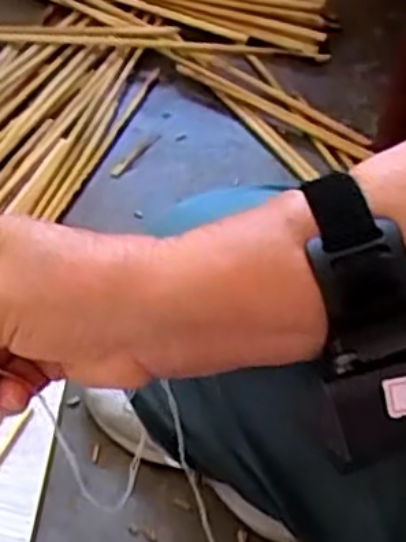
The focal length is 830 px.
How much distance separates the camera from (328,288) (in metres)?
0.310

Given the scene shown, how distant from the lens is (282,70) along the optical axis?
1.142m

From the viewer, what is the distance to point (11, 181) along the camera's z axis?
101.5 cm

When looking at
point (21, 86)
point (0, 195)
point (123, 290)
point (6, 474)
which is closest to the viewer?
point (123, 290)

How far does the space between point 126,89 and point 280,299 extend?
33.65 inches

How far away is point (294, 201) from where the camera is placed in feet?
1.078

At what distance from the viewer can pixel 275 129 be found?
110.3 centimetres

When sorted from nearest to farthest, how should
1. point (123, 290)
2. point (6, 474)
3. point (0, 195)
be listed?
point (123, 290) → point (6, 474) → point (0, 195)

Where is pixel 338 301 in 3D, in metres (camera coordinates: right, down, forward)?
(0.050, 0.011, 0.310)

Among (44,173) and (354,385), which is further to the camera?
(44,173)

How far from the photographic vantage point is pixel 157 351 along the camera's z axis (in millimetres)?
321

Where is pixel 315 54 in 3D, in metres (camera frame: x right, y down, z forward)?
(0.156, -0.302, 1.152)

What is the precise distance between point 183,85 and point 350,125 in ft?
0.765

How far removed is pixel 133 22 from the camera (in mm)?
1169

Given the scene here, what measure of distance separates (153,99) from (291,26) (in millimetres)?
227

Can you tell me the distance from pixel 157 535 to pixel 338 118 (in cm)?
60.3

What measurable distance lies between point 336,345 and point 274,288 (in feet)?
0.115

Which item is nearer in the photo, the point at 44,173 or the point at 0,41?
the point at 44,173

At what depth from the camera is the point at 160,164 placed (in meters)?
1.077

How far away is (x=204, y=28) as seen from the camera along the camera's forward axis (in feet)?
3.852

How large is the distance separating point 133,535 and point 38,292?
54.7 centimetres

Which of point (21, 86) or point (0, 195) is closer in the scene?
point (0, 195)

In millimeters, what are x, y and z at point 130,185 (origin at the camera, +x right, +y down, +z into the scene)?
(-92, -109, 1049)
